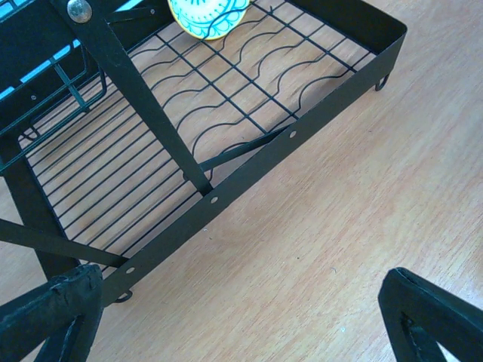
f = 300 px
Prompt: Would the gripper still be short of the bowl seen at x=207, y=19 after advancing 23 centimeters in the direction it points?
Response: yes

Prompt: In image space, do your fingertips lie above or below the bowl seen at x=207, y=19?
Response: The fingertips appear below the bowl seen at x=207, y=19 in the 2D image.

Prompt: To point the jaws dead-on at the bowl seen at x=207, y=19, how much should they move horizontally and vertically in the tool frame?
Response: The alignment correction needed for the bowl seen at x=207, y=19 in the gripper's frame is 5.2 centimeters to the left and 9.4 centimeters up.

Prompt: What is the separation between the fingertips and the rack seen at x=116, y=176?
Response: 31.1 centimeters in a straight line.

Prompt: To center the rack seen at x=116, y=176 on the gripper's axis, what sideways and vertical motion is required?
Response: Move the gripper 15.6 centimeters to the left and 8.5 centimeters down.

